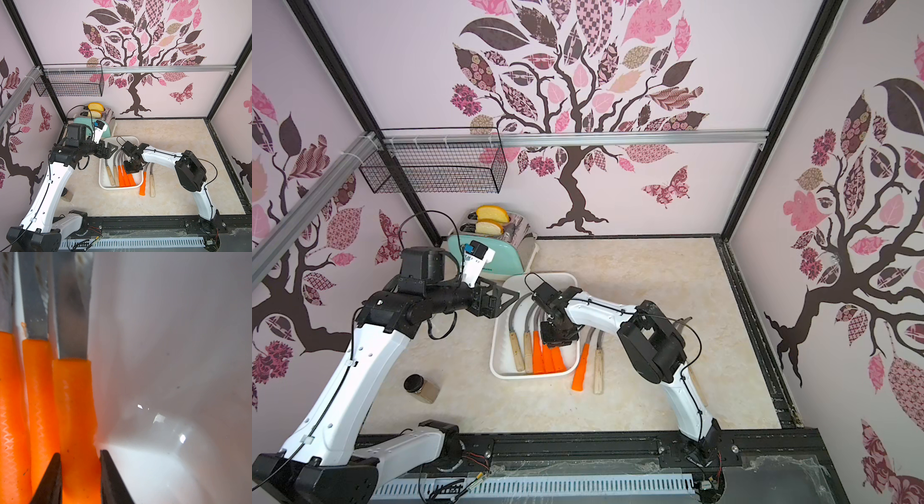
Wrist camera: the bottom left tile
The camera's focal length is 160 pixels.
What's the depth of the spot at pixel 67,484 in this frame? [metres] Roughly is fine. Close to 0.08 m.
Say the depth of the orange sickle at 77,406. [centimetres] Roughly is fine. I'd estimate 7 cm.
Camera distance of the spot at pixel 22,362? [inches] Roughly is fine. 3 in, roughly.
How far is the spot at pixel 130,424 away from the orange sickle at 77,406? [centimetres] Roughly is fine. roughly 4 cm
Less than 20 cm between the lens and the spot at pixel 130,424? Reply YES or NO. YES
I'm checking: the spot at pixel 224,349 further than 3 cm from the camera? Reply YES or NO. YES
